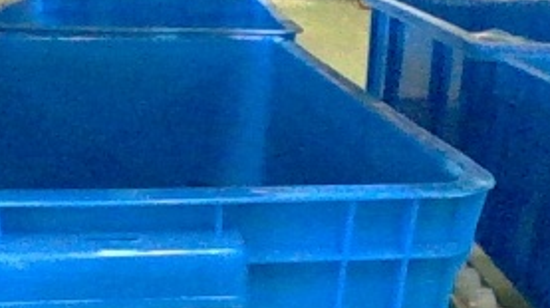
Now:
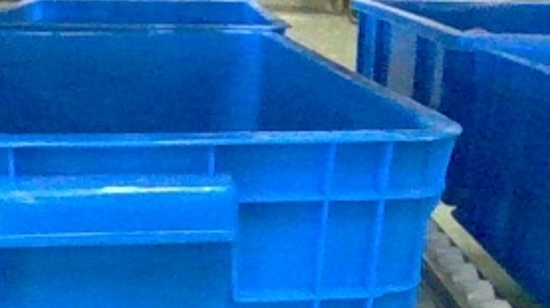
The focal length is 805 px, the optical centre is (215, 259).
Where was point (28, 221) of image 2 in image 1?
[16, 288]
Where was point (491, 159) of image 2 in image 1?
[511, 178]
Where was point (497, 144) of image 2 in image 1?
[518, 162]
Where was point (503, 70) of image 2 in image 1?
[527, 86]
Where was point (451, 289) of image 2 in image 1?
out of view
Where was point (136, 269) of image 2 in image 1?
out of view
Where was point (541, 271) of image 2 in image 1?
out of view
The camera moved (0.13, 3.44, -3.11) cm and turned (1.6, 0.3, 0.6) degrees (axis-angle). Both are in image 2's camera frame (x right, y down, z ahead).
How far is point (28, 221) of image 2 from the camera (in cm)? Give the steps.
In image 1: (16, 288)
Lens distortion: small
Corrected for the turn = (16, 288) rotated by (-1.6, -0.3, -0.6) degrees = (12, 313)
Parallax in y = 313 − 221 = 92 px
Pixels from centre = 313 − 259 = 54 px
Depth = (focal length × move down − pixels from centre × move ahead) ÷ parallax = (805 × 3.44 − 54 × (-3.11)) ÷ 92 = (2769.2 − (-167.94)) ÷ 92 = 2937.14 ÷ 92 = 31.9 cm
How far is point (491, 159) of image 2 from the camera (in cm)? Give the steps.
In image 1: (511, 178)
Lens distortion: small
Corrected for the turn = (511, 178) rotated by (-1.6, -0.3, -0.6) degrees = (505, 198)
Parallax in y = 198 − 159 = 39 px
Pixels from centre = 198 − 259 = -61 px
Depth = (focal length × move down − pixels from centre × move ahead) ÷ parallax = (805 × 3.44 − (-61) × (-3.11)) ÷ 39 = (2769.2 − 189.71) ÷ 39 = 2579.49 ÷ 39 = 66.1 cm
